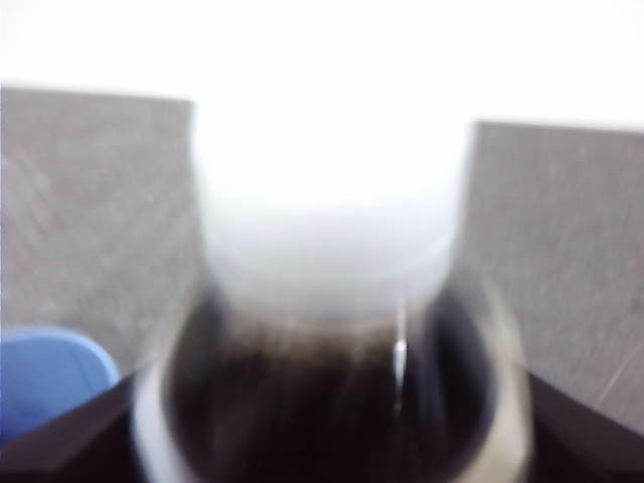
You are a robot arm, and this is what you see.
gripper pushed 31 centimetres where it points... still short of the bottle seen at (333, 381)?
no
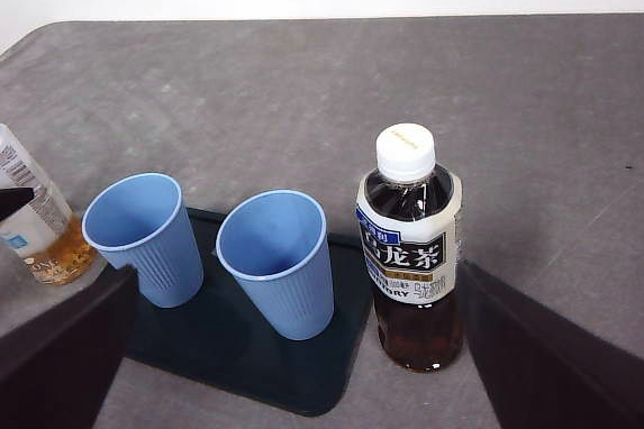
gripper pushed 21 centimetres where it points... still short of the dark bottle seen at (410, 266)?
no
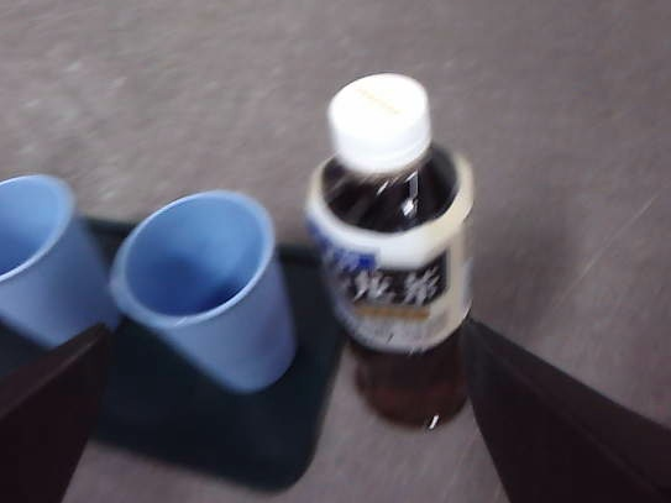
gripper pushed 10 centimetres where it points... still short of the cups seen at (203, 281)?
yes
